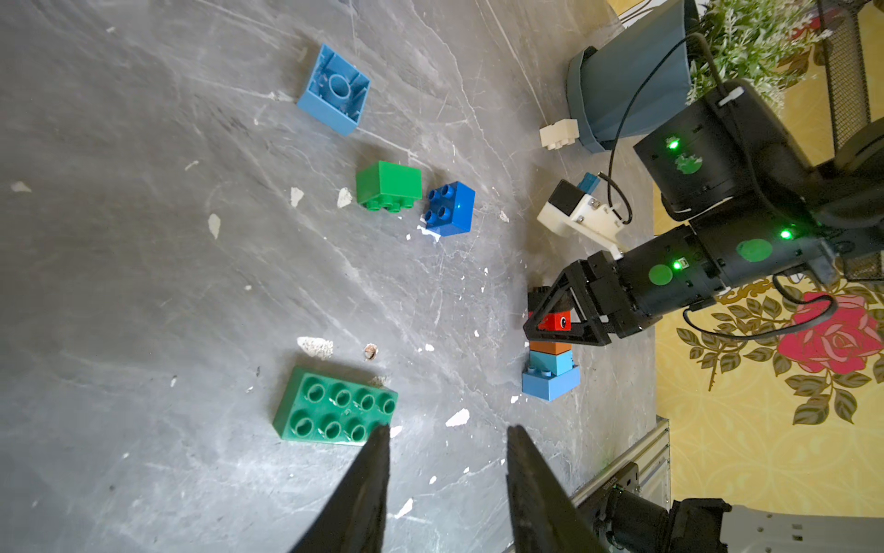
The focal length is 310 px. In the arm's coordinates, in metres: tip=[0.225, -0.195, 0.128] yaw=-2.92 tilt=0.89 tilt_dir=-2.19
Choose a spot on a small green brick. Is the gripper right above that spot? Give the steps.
Small green brick: pixel (329, 409)
Where the gripper would land: (321, 378)
Offset right in the picture ≈ 0.005 m
Offset up in the picture ≈ -0.017 m
Picture right, in the arm's axes = (cos(yaw), sin(yaw)) = (cos(-2.92), sin(-2.92)) = (-0.976, -0.220)
Picture up, in the arm's axes = (-sin(yaw), cos(yaw)) = (0.220, -0.976)
Move = offset right × picture right + offset up × picture up = 0.005 × (-0.976, -0.220) + (-0.017) × (0.220, -0.976) = (-0.009, 0.015) m
Goal = tip + move = (0.225, -0.195) + (-0.009, 0.015) = (0.216, -0.180) m
Distance to move = √((-0.009)² + 0.015²) = 0.017 m
Lined up (within 0.02 m)? 0.017 < 0.02, so yes
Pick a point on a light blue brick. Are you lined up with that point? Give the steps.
Light blue brick: pixel (548, 386)
Where the gripper would land: (321, 378)
Offset right in the picture ≈ 0.213 m
Offset up in the picture ≈ -0.042 m
Picture right, in the arm's axes = (cos(yaw), sin(yaw)) = (cos(-2.92), sin(-2.92)) = (-0.976, -0.220)
Picture up, in the arm's axes = (-sin(yaw), cos(yaw)) = (0.220, -0.976)
Move = offset right × picture right + offset up × picture up = 0.213 × (-0.976, -0.220) + (-0.042) × (0.220, -0.976) = (-0.217, -0.006) m
Goal = tip + move = (0.225, -0.195) + (-0.217, -0.006) = (0.008, -0.201) m
Distance to move = √((-0.217)² + (-0.006)²) = 0.217 m
Lined up (within 0.02 m)? 0.217 ≥ 0.02, so no
